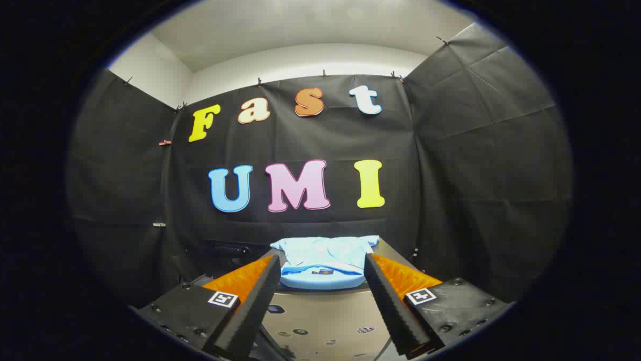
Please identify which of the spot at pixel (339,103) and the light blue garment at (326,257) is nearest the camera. the light blue garment at (326,257)
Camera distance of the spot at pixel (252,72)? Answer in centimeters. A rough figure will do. 117 cm
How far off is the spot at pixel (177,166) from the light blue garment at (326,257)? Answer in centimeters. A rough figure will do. 134 cm
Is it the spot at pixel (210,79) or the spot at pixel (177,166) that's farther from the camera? the spot at pixel (210,79)
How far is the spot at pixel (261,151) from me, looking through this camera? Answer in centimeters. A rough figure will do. 101 cm
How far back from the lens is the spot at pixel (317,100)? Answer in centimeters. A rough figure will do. 104 cm
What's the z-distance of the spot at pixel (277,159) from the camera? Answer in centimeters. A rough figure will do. 100 cm
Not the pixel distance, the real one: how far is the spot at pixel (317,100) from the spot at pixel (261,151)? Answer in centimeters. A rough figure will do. 53 cm
